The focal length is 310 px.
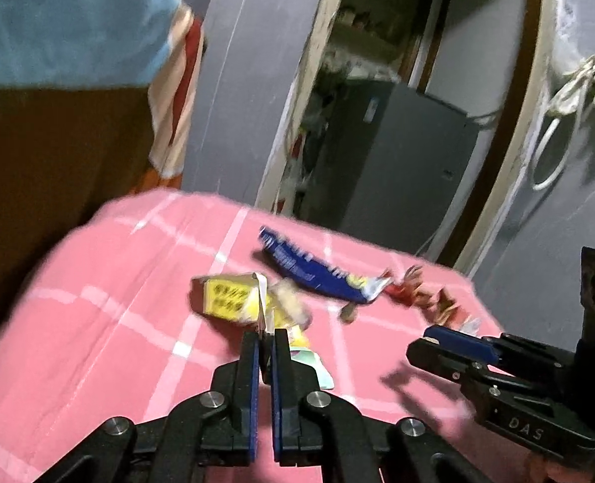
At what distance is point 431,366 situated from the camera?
0.167 meters

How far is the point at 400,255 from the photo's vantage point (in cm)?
43.5

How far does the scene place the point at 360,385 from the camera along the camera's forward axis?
18.8 centimetres

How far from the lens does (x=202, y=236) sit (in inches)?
10.28

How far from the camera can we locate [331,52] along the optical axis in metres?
1.670

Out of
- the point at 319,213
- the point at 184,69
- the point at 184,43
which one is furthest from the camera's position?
the point at 319,213

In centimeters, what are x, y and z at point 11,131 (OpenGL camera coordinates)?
(-13.6, 5.8, -9.3)

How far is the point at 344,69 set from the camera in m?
1.668

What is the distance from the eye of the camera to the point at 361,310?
0.280m

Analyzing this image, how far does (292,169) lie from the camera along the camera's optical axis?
1.632 m

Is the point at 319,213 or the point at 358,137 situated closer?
the point at 358,137

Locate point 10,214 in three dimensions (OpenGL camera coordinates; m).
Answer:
(-0.160, 0.019, -0.117)

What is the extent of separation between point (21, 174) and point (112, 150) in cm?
16.1

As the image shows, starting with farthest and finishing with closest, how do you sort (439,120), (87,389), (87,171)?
(439,120) > (87,171) > (87,389)

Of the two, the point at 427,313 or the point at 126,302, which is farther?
the point at 427,313

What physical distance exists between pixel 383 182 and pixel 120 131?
1028mm

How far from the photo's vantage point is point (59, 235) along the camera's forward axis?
0.198 m

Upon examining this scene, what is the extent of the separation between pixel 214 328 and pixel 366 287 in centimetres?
17.4

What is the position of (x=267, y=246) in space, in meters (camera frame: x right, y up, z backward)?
(-0.025, -0.004, -0.259)

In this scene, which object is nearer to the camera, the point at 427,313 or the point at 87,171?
the point at 87,171

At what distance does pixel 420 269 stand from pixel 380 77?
75.89 inches

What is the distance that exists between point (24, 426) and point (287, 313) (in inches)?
6.96

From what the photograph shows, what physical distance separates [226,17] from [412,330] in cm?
66.9
